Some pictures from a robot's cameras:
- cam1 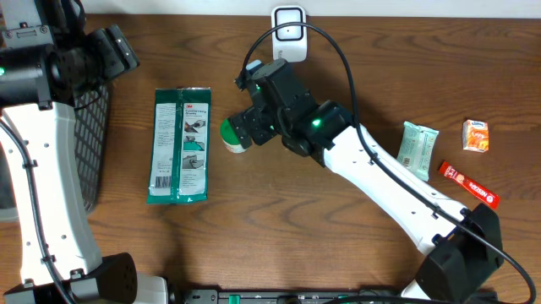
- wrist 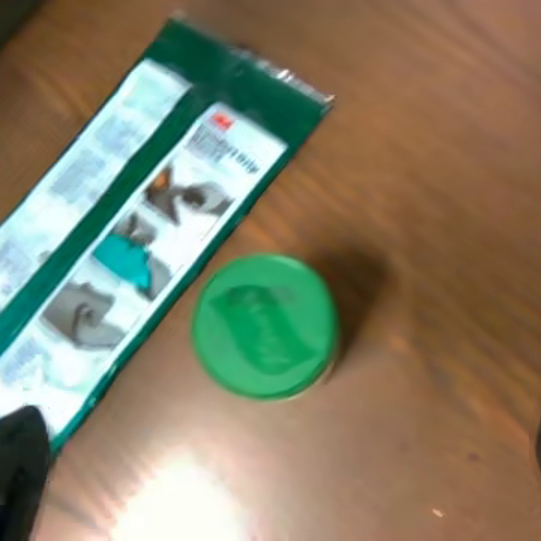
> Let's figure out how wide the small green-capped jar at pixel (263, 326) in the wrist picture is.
67 millimeters.
